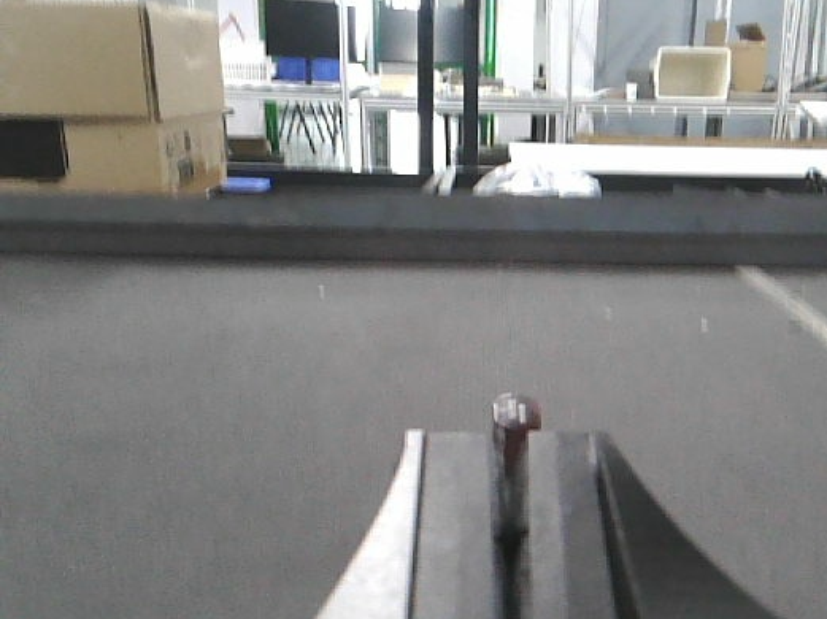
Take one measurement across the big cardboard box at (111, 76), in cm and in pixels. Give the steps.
Physical span ≈ 12.9 cm
Endpoints: (111, 117), (113, 3)
Apparent span = √((113 - 111)² + (117 - 3)²) = 114 px
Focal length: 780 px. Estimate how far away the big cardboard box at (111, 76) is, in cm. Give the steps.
Depth = focal length × physical span / apparent span = 780 × 12.9 / 114 = 88.3 cm
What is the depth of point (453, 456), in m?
0.107
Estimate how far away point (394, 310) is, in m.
0.793
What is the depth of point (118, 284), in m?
0.853
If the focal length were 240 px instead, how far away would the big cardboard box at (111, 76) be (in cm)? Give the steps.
Depth = focal length × physical span / apparent span = 240 × 12.9 / 114 = 27.2 cm
